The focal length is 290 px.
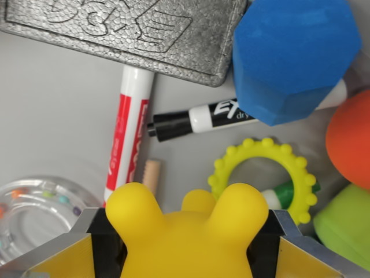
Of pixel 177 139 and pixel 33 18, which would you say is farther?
pixel 177 139

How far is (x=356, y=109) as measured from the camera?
16.0cm

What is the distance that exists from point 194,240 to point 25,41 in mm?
166

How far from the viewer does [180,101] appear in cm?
19.2

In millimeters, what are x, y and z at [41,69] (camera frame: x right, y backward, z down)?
(-94, -187, -44)

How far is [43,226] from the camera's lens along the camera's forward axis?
21.9 cm

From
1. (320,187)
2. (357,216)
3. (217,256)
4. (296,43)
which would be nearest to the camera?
(217,256)

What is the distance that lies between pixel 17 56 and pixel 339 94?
19.8cm

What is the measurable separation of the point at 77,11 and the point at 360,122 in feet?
0.524

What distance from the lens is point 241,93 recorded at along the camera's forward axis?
15.6cm

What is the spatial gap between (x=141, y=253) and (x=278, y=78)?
91 mm

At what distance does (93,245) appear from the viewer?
93 millimetres

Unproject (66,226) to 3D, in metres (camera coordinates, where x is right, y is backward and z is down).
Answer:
(-0.091, -0.218, 0.064)

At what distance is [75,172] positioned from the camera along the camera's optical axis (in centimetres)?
20.8

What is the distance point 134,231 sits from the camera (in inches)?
3.45

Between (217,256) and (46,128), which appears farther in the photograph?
(46,128)

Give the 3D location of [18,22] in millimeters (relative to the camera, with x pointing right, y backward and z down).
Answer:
(-90, -155, -61)

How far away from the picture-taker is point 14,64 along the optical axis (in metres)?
0.186

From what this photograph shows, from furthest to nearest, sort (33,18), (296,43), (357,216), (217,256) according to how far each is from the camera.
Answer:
1. (357,216)
2. (33,18)
3. (296,43)
4. (217,256)

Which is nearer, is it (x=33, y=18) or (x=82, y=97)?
(x=33, y=18)

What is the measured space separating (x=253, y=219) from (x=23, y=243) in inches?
8.04

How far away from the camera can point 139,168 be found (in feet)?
0.672

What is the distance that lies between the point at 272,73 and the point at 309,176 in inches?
3.33
